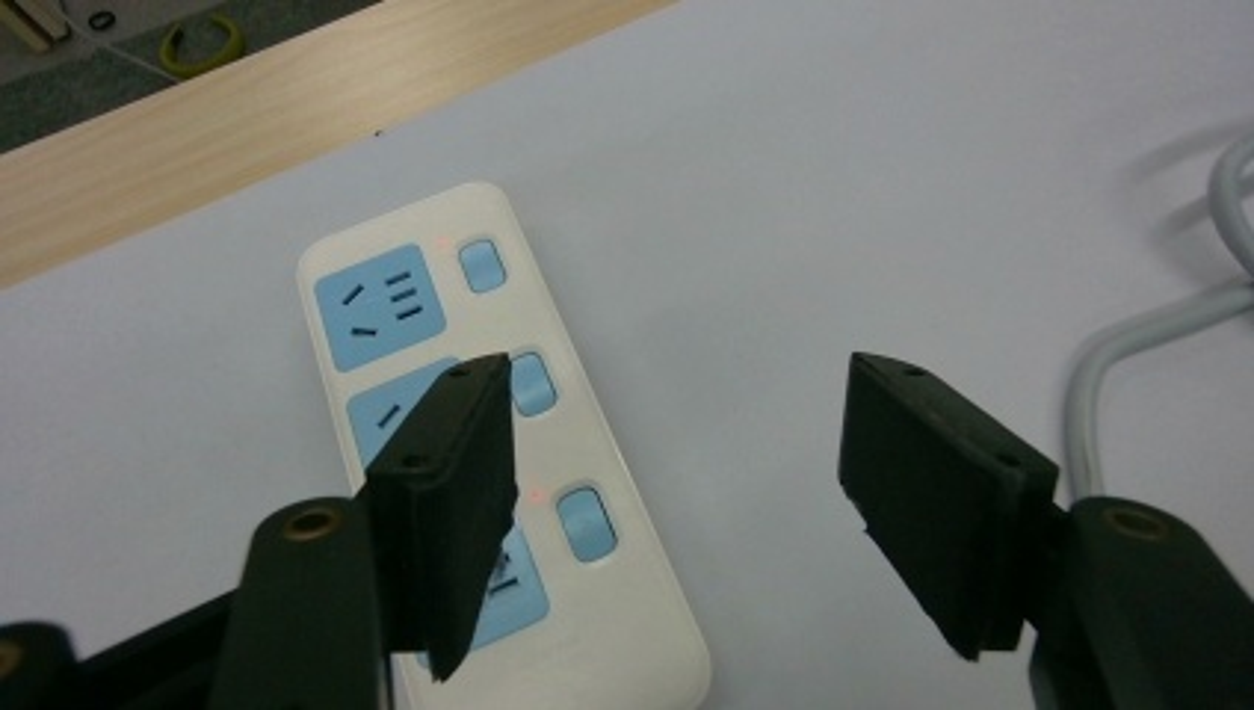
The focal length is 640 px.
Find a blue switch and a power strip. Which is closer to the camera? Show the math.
Blue switch: at (581, 510), depth ~ 16.8 cm
Power strip: at (424, 291), depth ~ 19.6 cm
Comparison: 16.8 < 19.6
Closer: blue switch
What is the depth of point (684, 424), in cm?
20.6
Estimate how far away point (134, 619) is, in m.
0.190
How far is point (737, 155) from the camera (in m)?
0.247
